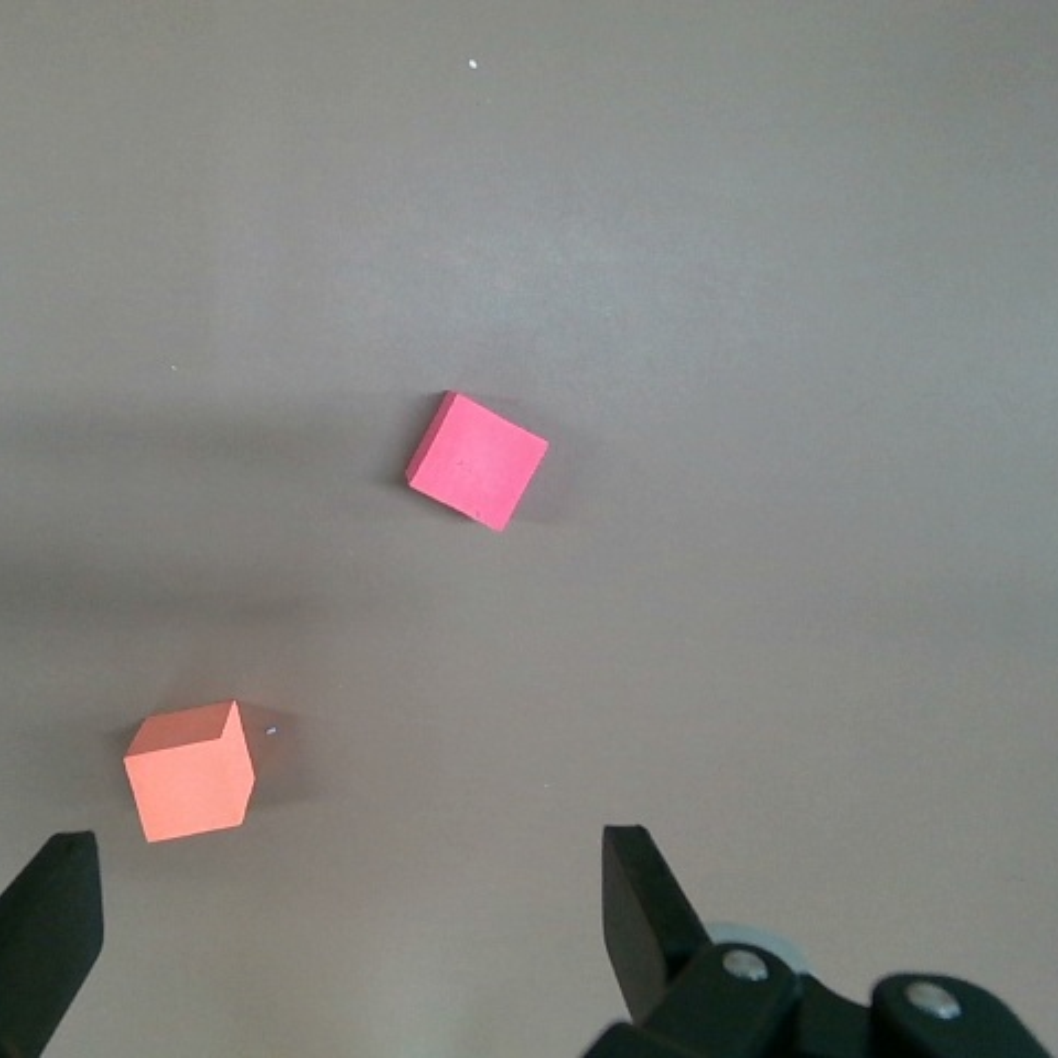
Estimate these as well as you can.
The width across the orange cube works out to 8.3 centimeters.
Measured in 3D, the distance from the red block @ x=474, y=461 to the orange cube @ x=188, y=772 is 25.7 centimeters.
